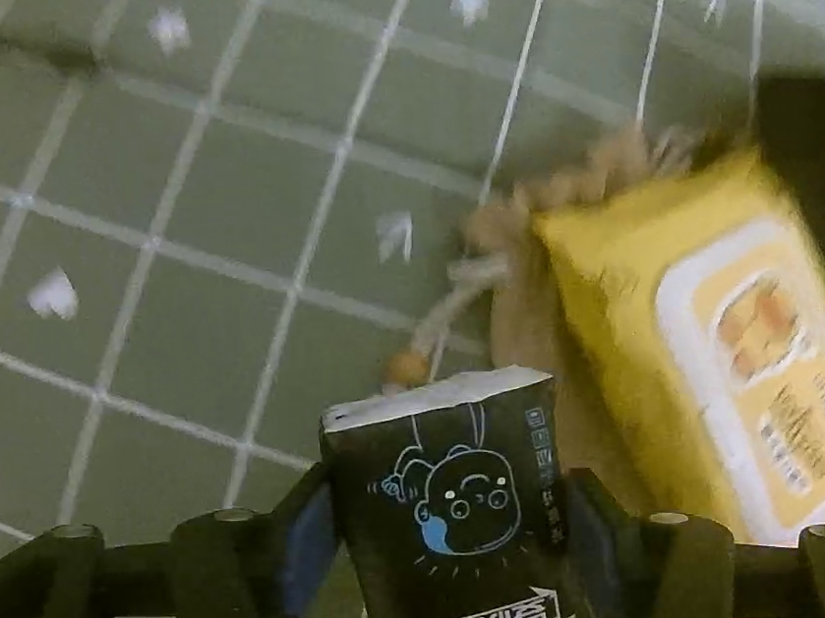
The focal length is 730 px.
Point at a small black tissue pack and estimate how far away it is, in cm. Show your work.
Position in the image: (460, 526)
Edges: (349, 553), (563, 516)
Size in the image = √((563 − 349)² + (553 − 516)²) = 217 px
Physical size ≈ 3.9 cm
Distance from the camera = focal length × physical size ÷ size in the image = 730 × 3.9 ÷ 217 = 13.1 cm
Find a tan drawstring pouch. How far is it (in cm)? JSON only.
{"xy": [518, 308], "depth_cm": 22.0}
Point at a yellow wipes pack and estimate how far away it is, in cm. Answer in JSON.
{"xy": [736, 348], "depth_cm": 19.4}
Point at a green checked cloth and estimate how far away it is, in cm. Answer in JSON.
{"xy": [116, 209], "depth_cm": 21.1}
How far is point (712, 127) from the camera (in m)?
0.261
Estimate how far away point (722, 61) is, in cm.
27.0
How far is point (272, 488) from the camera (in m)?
0.206
